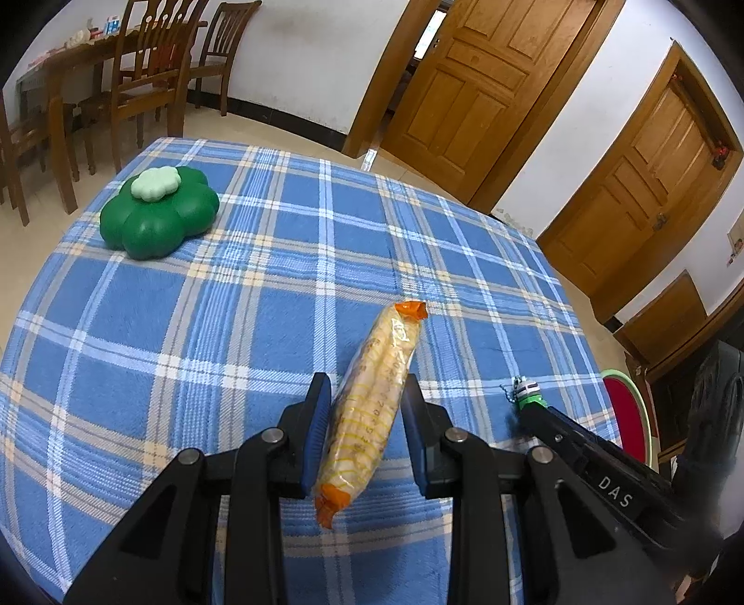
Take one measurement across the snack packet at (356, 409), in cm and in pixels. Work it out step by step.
Physical size ≈ 2.4 cm
Endpoints: (334, 402), (393, 421)
Apparent size = √((393 − 334)² + (421 − 402)²) = 62 px
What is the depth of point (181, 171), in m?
0.170
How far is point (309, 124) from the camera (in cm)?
154.0
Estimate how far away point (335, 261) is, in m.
0.207
